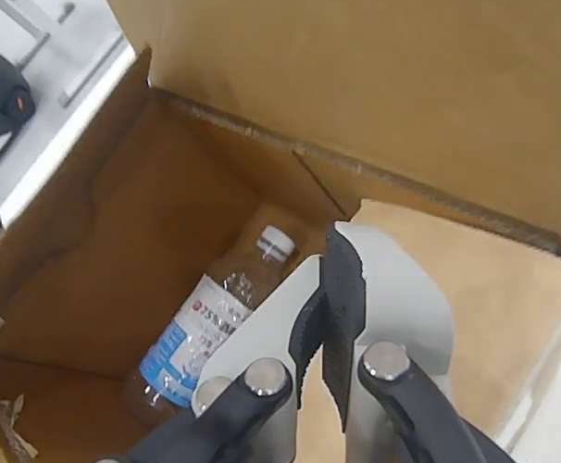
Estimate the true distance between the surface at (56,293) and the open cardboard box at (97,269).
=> 3.3 cm
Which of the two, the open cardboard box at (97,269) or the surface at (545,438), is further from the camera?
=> The open cardboard box at (97,269)
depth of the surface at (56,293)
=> 34.4 cm
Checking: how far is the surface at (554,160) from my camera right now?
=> 13.0 cm
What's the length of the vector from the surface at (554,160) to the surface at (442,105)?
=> 4.1 cm
